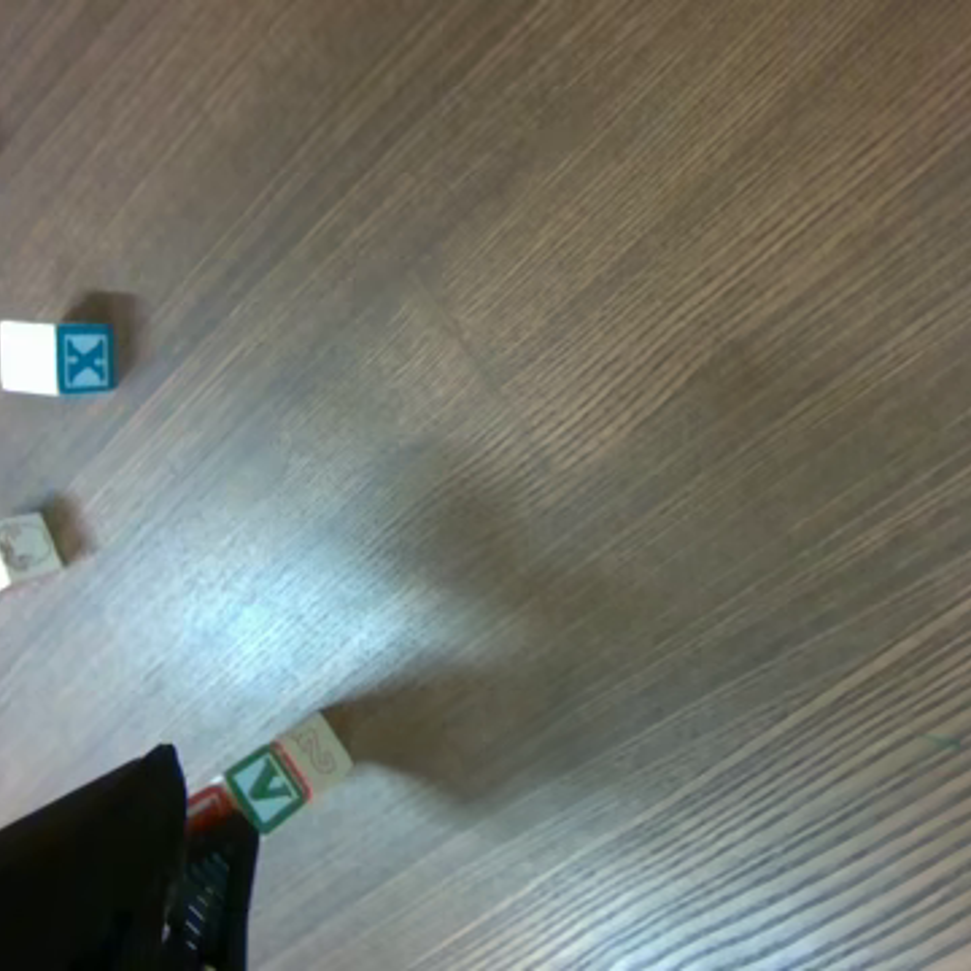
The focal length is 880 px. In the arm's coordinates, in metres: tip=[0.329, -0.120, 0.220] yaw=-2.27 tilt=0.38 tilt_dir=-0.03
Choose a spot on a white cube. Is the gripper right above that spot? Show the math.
White cube: pixel (1, 554)
Going straight down, the gripper lands at: (766, 500)
Offset right in the picture ≈ -0.336 m
Offset up in the picture ≈ -0.036 m
Picture right, in the arm's axes = (cos(yaw), sin(yaw)) = (cos(-2.27), sin(-2.27)) = (-0.644, -0.765)
Picture up, in the arm's axes = (-sin(yaw), cos(yaw)) = (0.765, -0.644)
Move = offset right · picture right + offset up · picture up = -0.336 · (-0.644, -0.765) + (-0.036) · (0.765, -0.644) = (0.189, 0.280) m
Target = tip + move = (0.329, -0.120) + (0.189, 0.280) = (0.518, 0.160) m
Length of the move = √(0.189² + 0.280²) = 0.338 m
Lined up (within 0.02 m)? 0.338 ≥ 0.02, so no
